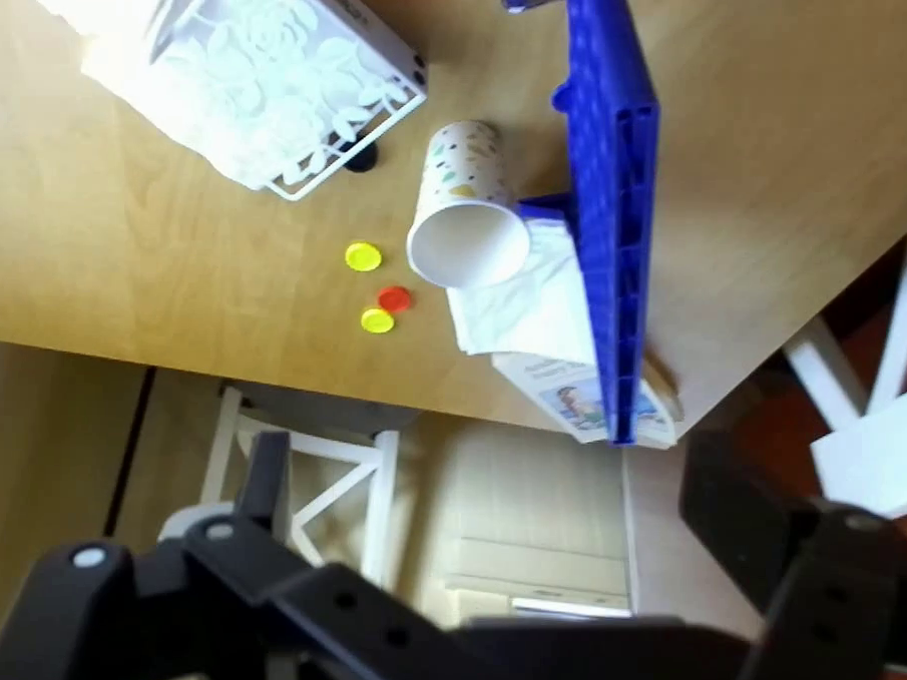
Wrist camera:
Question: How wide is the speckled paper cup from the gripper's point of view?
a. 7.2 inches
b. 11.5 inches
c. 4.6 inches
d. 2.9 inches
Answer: d

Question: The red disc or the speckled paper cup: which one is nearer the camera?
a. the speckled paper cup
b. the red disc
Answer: a

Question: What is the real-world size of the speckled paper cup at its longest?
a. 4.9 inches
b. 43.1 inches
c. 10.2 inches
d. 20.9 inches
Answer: a

